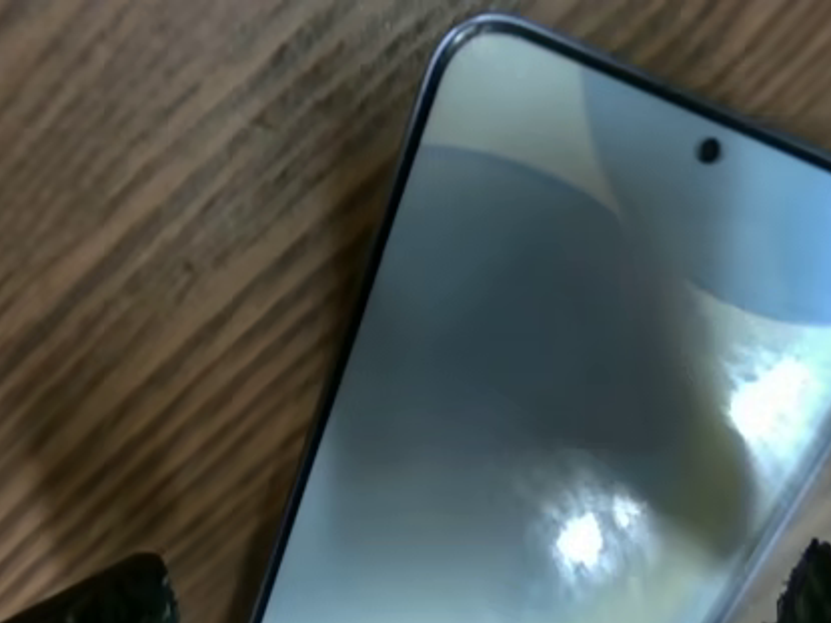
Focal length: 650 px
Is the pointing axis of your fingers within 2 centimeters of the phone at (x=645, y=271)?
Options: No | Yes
No
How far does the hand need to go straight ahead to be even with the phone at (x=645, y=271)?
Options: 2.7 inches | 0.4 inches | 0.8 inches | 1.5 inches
0.8 inches
